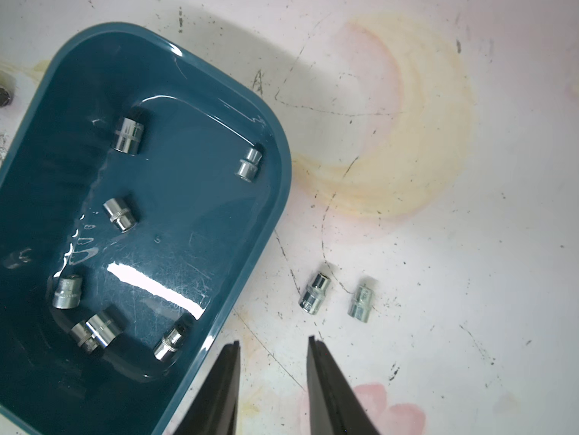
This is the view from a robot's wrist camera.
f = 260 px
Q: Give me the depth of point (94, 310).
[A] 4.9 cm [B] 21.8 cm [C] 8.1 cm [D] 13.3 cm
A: [B]
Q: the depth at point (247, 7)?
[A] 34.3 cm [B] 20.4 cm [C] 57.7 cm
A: [B]
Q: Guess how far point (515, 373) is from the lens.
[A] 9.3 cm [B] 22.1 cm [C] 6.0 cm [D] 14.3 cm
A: [B]
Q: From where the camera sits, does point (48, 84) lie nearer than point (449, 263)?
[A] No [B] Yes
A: [B]
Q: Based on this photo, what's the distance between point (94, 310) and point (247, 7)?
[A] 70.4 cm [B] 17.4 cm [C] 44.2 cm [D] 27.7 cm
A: [D]
